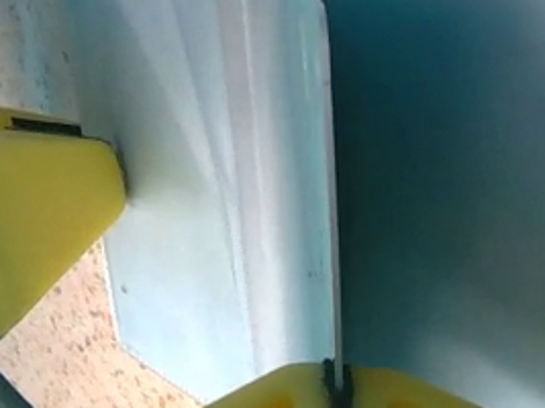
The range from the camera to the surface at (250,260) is 15 centimeters.
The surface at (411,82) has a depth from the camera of 11 centimeters.
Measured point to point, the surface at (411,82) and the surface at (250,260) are 5 centimeters apart.
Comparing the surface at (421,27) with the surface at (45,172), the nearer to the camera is the surface at (421,27).
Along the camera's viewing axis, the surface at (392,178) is 11 centimeters out.
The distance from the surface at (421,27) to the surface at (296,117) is 3 centimeters.
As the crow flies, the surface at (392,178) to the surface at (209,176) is 5 centimeters.
